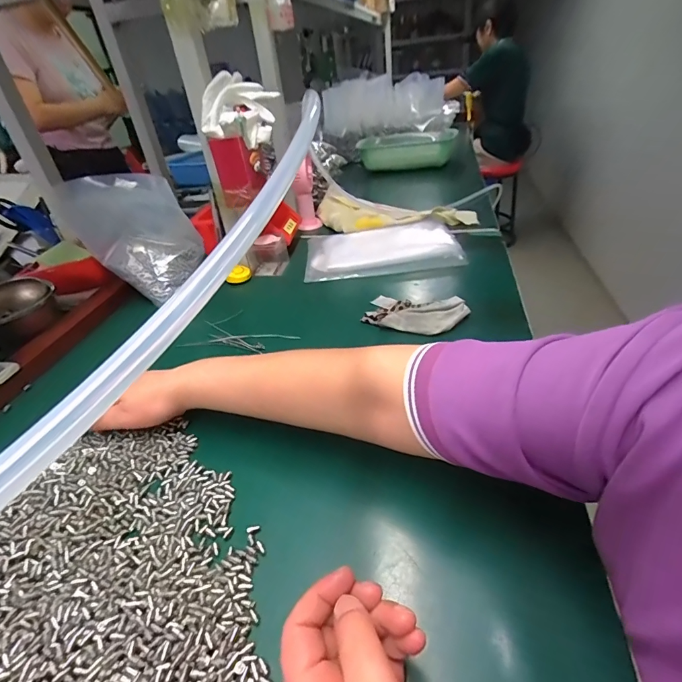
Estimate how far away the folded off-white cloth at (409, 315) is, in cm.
52.4
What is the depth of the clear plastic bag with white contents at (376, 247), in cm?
69.3
